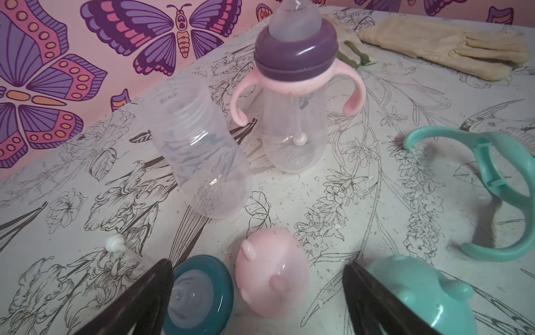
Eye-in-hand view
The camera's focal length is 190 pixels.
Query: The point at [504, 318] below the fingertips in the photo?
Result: Yes
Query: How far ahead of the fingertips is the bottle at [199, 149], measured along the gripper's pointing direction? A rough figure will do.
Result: ~7 cm
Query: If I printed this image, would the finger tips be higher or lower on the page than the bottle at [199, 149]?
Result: Lower
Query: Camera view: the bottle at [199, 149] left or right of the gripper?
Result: Left
